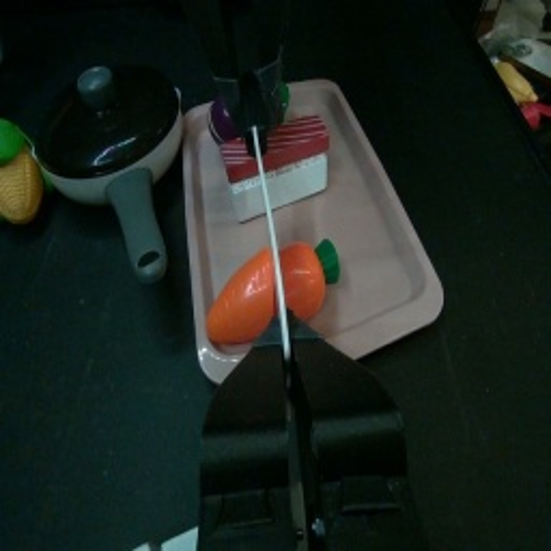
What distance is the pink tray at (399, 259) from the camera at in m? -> 0.226 m
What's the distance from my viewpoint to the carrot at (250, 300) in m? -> 0.182 m
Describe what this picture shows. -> A black gripper reaches over a pale pink tray holding a toy carrot and a red-and-white block, with a lidded toy pan and a yellow toy corn cob to the left on a dark surface.
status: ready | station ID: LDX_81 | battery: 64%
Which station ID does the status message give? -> The station ID is LDX_81.
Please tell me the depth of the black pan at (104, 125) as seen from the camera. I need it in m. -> 0.250 m
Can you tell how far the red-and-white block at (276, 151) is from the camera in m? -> 0.236 m
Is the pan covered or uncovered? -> The pan is covered with a dark lid.
